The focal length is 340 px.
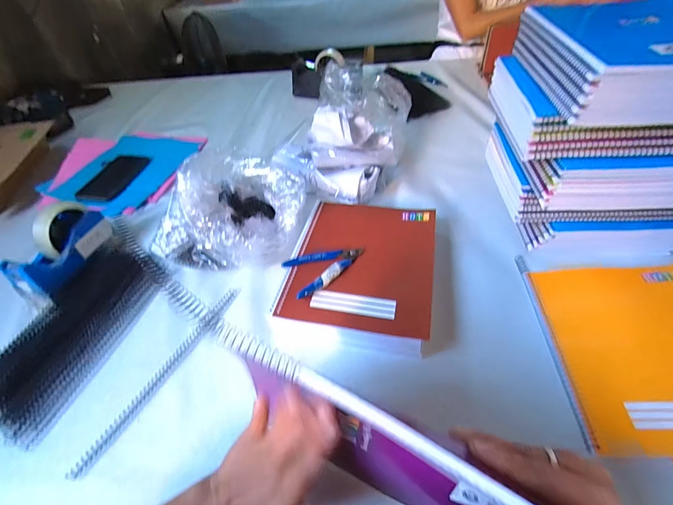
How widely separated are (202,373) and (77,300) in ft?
0.796

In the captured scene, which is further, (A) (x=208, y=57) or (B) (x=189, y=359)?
(A) (x=208, y=57)

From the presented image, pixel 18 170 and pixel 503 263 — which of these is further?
pixel 18 170

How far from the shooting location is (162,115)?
1027mm

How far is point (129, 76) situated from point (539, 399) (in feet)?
7.129

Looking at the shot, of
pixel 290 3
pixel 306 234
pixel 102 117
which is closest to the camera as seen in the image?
pixel 306 234

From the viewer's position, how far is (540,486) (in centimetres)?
20.1

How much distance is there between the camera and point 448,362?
427 mm

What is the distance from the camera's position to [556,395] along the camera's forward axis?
39.9cm

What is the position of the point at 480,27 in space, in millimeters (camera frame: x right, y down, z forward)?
(442, -689, 1054)

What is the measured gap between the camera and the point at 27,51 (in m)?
1.190

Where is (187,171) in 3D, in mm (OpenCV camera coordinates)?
(-209, -113, 482)

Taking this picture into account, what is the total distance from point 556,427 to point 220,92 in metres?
1.190

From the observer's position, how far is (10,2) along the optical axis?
3.657 feet

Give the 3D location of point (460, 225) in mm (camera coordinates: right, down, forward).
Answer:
(219, -49, 608)

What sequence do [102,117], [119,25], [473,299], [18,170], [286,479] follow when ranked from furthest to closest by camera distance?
[119,25] → [102,117] → [18,170] → [473,299] → [286,479]

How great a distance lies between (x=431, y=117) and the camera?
915 mm

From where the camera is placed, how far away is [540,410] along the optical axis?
391 mm

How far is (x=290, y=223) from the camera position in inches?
21.92

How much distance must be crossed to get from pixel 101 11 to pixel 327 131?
1616mm

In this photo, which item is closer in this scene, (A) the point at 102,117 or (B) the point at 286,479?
(B) the point at 286,479

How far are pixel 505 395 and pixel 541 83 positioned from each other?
39.4 cm

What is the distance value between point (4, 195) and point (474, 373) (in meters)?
0.936
